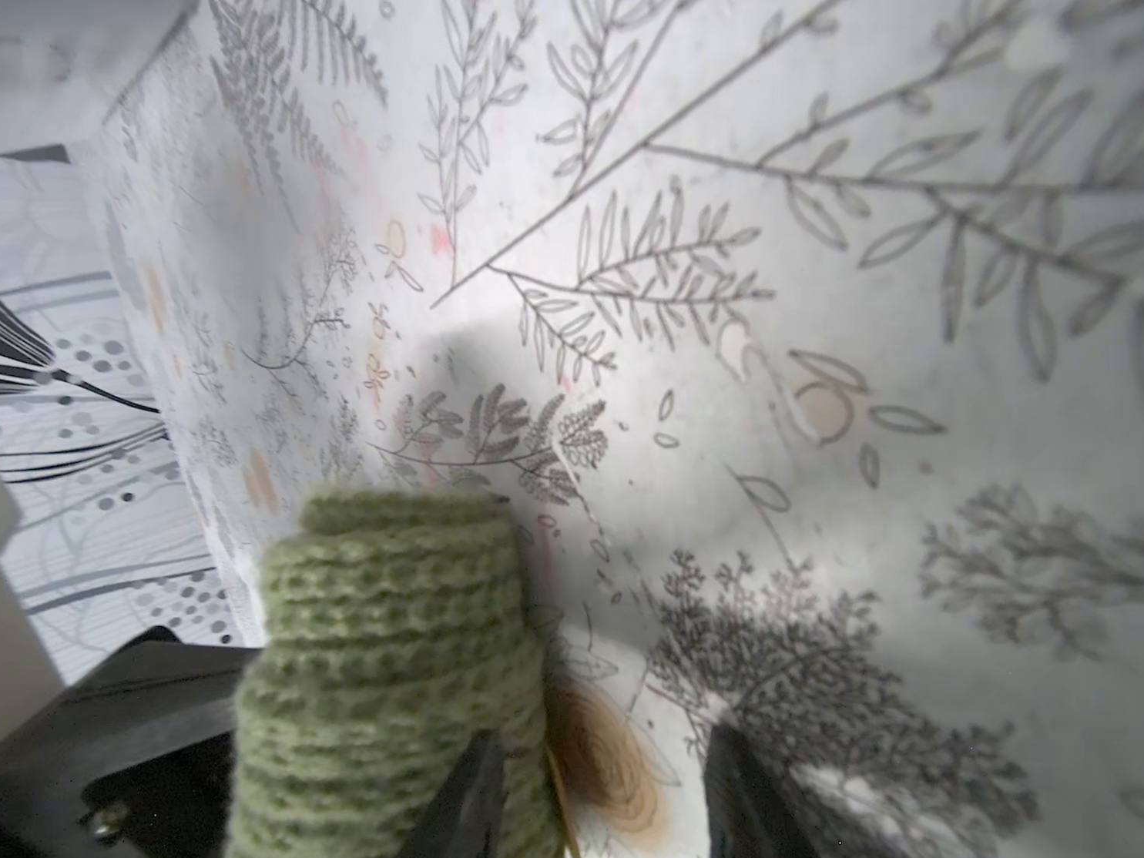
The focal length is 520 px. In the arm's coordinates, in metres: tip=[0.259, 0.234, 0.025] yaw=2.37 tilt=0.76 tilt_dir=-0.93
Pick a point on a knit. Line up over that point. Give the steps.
Knit: at (404, 656)
Where the gripper would land: (659, 708)
Gap right in the picture ≈ -0.034 m
Gap up in the picture ≈ 0.013 m
Picture right, in the arm's axes = (cos(yaw), sin(yaw)) = (cos(2.37), sin(2.37)) = (-0.717, 0.697)
Picture up, in the arm's axes = (-sin(yaw), cos(yaw)) = (-0.697, -0.717)
Move = gap right × picture right + gap up × picture up = -0.034 × (-0.717, 0.697) + 0.013 × (-0.697, -0.717) = (0.015, -0.033) m
New position = tip + move = (0.259, 0.234) + (0.015, -0.033) = (0.274, 0.201) m
Length of the move = √(0.015² + (-0.033)²) = 0.036 m
Lined up to begin with (within 0.02 m)? 0.036 ≥ 0.02, so no
